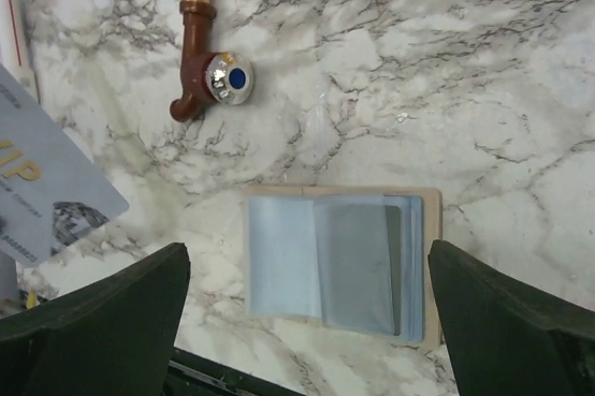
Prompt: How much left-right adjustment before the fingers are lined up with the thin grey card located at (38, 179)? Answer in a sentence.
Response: Measured sideways from the fingers, the position of the thin grey card located at (38, 179) is 0.113 metres to the left.

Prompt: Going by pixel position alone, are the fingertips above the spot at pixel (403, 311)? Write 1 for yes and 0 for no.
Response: 1.

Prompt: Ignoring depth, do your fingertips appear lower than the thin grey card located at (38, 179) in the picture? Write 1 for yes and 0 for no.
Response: 1.

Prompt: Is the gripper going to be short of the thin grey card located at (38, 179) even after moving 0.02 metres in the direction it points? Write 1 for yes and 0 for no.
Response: 1

